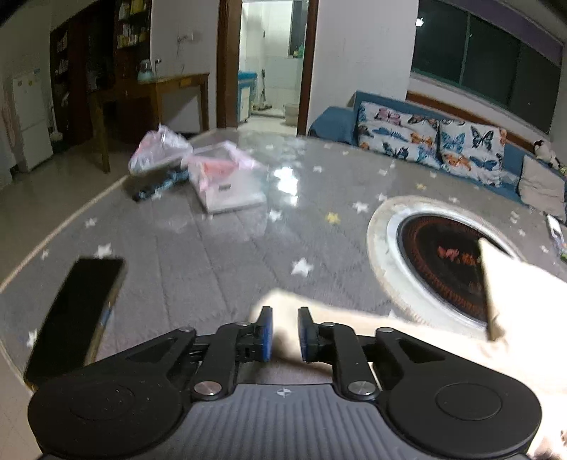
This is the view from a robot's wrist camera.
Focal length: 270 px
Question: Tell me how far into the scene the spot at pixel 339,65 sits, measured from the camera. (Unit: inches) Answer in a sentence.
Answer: Along the camera's viewing axis, the spot at pixel 339,65 is 66.6 inches out.

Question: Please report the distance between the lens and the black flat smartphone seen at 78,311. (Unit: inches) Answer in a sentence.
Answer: The depth of the black flat smartphone seen at 78,311 is 8.2 inches.

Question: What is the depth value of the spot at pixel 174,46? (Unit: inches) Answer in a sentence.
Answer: From where the picture was taken, the spot at pixel 174,46 is about 71.8 inches away.

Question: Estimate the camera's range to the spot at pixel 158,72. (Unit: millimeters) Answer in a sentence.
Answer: In camera coordinates, the spot at pixel 158,72 has a depth of 2001 millimeters.

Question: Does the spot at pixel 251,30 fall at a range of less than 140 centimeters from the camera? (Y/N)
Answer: N

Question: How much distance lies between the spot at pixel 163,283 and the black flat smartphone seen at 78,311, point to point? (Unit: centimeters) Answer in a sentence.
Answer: Taking depth into account, the spot at pixel 163,283 and the black flat smartphone seen at 78,311 are 10.7 centimeters apart.

